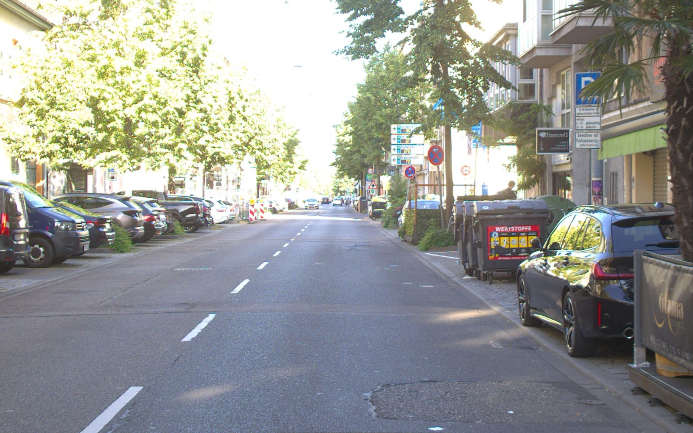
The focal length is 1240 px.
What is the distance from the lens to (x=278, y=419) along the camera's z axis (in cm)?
863

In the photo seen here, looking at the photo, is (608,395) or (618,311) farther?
(618,311)

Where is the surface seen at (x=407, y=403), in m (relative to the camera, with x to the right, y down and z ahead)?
(0.48, 1.46, 9.45)

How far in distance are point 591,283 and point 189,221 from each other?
3691 cm

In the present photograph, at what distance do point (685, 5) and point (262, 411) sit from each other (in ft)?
14.1

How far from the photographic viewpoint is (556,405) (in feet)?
31.0

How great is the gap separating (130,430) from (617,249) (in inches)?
198

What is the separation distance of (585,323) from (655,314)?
1912 millimetres

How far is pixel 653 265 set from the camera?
383 inches

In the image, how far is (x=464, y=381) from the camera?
10.6 meters

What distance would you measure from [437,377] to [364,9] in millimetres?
25011

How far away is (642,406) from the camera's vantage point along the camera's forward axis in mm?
9232

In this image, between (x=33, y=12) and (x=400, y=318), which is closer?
(x=400, y=318)

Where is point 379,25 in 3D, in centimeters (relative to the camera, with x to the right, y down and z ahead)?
(104, -538, 3596)

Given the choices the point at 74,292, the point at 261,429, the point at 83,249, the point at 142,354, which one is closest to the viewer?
the point at 261,429

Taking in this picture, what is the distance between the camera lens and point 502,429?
27.6ft

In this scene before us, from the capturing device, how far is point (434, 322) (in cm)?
1559

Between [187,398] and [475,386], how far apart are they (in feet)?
8.24

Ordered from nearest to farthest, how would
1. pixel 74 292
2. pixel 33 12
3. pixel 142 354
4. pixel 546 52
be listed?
pixel 142 354 → pixel 74 292 → pixel 546 52 → pixel 33 12

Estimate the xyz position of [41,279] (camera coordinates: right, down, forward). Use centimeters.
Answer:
(-575, 128, 2346)

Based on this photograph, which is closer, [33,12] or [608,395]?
[608,395]

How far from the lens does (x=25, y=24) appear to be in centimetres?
4851

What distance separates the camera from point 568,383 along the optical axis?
422 inches
